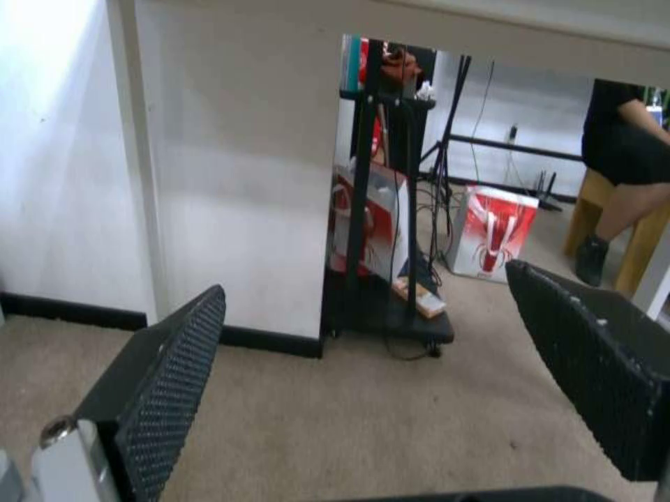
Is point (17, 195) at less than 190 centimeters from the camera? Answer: yes
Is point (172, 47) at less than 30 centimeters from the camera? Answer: no
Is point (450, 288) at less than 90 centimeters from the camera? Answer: no
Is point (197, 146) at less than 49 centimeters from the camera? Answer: no
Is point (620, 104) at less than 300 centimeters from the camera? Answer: yes
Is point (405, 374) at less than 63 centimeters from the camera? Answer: no
